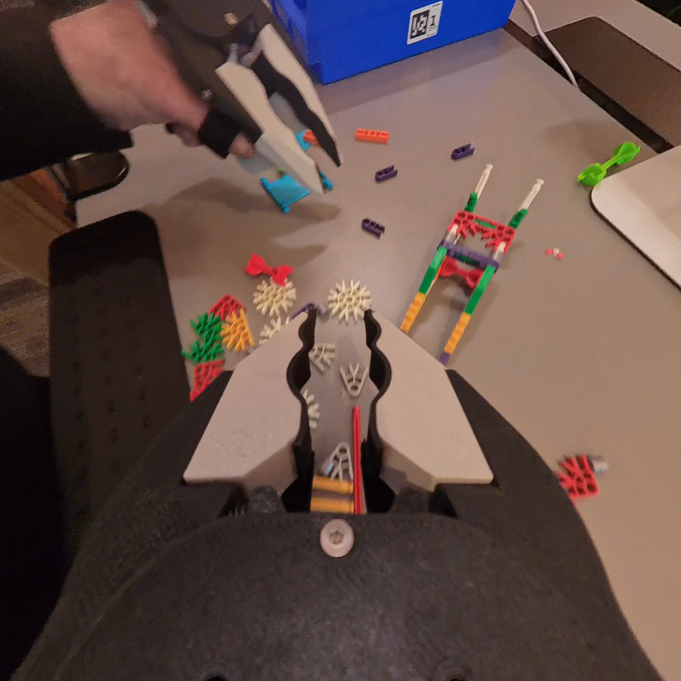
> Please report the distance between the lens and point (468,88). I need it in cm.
34.6
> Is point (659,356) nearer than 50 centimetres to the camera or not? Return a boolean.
True
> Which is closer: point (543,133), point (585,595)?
point (585,595)
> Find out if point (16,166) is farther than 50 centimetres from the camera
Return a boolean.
False
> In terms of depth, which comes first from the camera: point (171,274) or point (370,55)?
point (171,274)
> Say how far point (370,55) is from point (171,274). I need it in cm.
36.3
